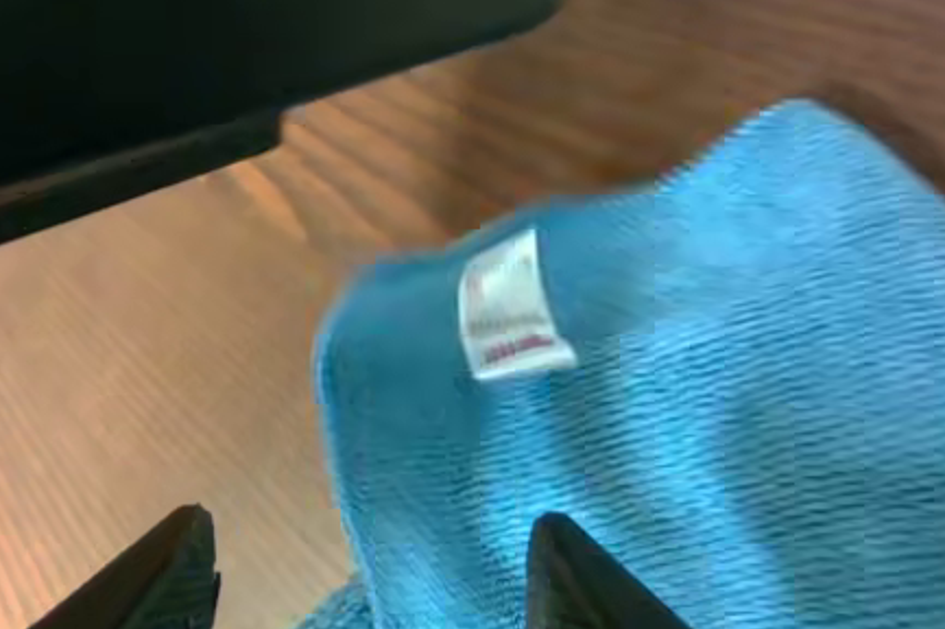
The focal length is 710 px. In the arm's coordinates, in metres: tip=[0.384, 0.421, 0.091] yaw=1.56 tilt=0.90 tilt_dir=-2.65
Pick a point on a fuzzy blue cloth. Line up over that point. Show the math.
Fuzzy blue cloth: at (799, 435)
Spot straight below the gripper: (515, 560)
Gap right in the picture ≈ 0.052 m
Gap up in the picture ≈ 0.026 m
Picture right, in the arm's axes = (cos(yaw), sin(yaw)) = (cos(1.56), sin(1.56)) = (0.011, 1.000)
Picture up, in the arm's axes = (-sin(yaw), cos(yaw)) = (-1.000, 0.011)
Move = gap right · picture right + gap up · picture up = 0.052 · (0.011, 1.000) + 0.026 · (-1.000, 0.011) = (-0.025, 0.052) m
Goal = tip + move = (0.384, 0.421) + (-0.025, 0.052) = (0.359, 0.473) m
Length of the move = √((-0.025)² + 0.052²) = 0.058 m
Lined up to begin with (within 0.02 m)? 0.058 ≥ 0.02, so no
